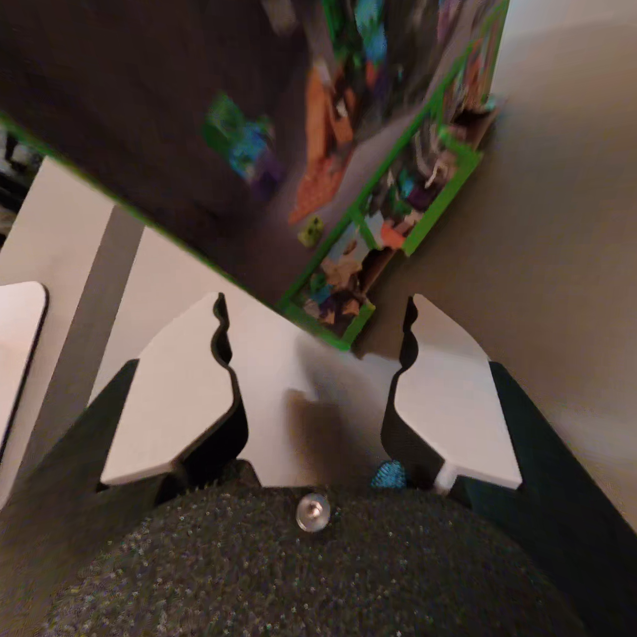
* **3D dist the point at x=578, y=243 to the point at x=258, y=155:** 164 mm
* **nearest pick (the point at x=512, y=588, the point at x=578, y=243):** the point at x=512, y=588
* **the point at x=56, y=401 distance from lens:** 223 mm
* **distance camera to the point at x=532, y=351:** 139 mm
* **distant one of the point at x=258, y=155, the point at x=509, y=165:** the point at x=509, y=165
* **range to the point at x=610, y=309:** 134 mm
